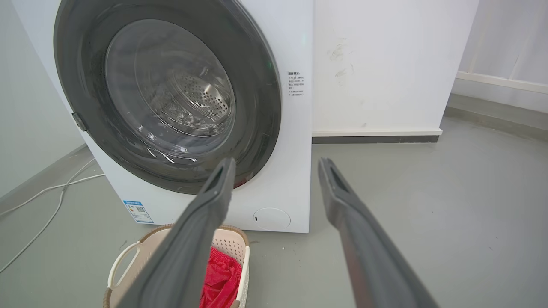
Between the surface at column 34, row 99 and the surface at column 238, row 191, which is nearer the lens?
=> the surface at column 238, row 191
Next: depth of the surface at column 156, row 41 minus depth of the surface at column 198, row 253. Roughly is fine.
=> approx. 358 mm
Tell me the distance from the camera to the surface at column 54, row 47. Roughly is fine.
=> approx. 401 mm
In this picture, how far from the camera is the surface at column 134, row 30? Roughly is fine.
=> approx. 413 mm
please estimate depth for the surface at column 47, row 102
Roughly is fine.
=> approx. 1038 mm
